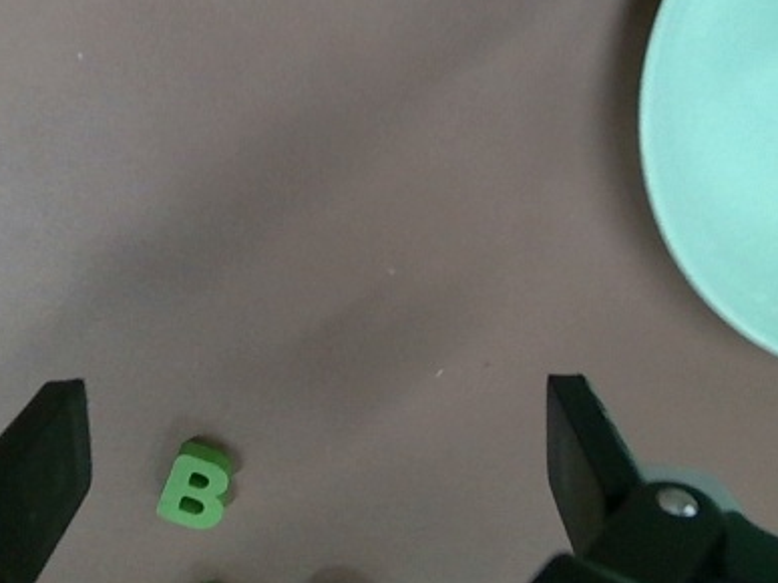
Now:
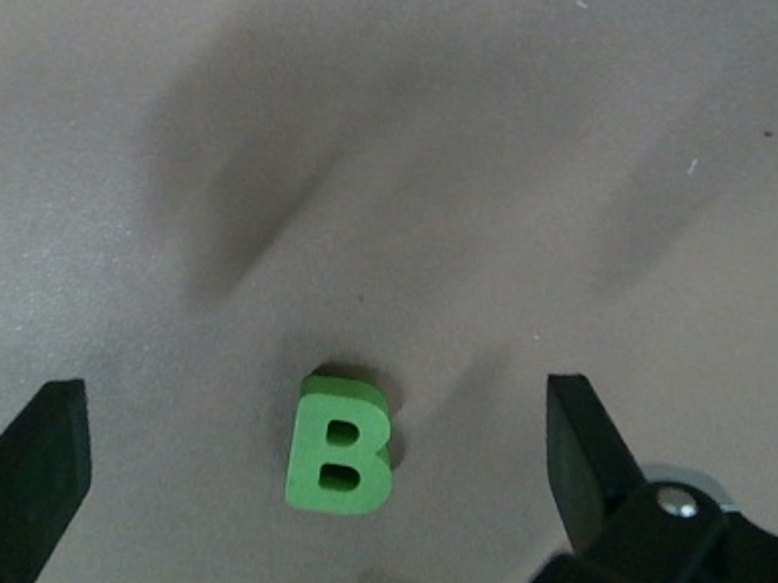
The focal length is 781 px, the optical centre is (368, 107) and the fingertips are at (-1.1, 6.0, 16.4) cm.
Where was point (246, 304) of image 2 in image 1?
[157, 392]
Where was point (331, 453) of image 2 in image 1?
[189, 490]
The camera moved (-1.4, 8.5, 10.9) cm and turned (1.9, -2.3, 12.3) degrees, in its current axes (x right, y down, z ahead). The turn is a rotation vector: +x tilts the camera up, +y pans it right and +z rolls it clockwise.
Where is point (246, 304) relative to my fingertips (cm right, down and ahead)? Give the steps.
Match in image 1: (157, 392)
Lens distortion: small
Corrected for the turn = (157, 392) rotated by (-1.9, 2.3, -12.3) degrees = (256, 454)
Parallax in y = 454 − 304 = 150 px
Pixels from centre = 454 − 107 = 347 px
Depth = (focal length × move down − pixels from centre × move ahead) / parallax = (781 × 8.5 − 347 × 10.9) / 150 = (6638.5 − 3782.3) / 150 = 2856.2 / 150 = 19.0 cm
Right of the camera = (x − centre x) × depth / focal length = (246 − 368) × 19.0 / 781 = -3.0 cm
Down from the camera = (y − centre y) × depth / focal length = (304 − 107) × 19.0 / 781 = 4.8 cm
From the fingertips = (right, down, depth) − fingertips = (-3.0, 4.8, 19.0) − (-1.1, 6.0, 16.4) = (-1.9, -1.2, 2.6) cm
Between the fingers? no
